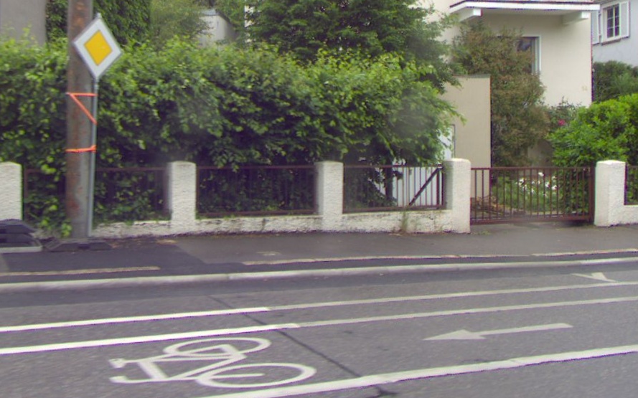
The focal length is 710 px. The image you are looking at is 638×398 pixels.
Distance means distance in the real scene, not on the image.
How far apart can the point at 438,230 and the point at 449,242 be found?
36.7 inches

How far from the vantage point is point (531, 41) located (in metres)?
21.7

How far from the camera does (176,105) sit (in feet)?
31.1

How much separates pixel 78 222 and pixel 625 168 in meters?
10.8

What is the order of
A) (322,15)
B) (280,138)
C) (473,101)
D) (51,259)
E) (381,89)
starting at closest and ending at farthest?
(51,259) → (280,138) → (381,89) → (322,15) → (473,101)

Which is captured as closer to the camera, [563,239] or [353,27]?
[563,239]

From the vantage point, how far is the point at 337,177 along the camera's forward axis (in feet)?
37.0

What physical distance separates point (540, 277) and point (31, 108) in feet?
21.3

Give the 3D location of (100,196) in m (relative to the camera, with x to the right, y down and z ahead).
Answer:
(-3.31, -0.02, 10.42)

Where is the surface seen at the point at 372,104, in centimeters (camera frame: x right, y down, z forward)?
(79, -142, 1121)

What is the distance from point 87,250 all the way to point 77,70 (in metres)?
2.22

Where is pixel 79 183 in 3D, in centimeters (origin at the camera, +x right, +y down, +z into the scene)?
(-309, -17, 879)

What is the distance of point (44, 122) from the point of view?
8909 millimetres

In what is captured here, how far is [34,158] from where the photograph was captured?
29.0 feet

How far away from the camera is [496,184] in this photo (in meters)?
18.9

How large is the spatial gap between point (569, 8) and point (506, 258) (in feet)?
45.5

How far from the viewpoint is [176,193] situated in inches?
385

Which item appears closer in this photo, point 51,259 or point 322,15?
point 51,259

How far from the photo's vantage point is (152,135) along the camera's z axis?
32.2 feet

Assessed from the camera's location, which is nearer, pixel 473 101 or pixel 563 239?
pixel 563 239

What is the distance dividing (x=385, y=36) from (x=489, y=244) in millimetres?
5362

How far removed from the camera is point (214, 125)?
9.93 meters

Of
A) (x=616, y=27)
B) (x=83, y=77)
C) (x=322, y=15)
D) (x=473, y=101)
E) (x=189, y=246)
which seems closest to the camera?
(x=83, y=77)
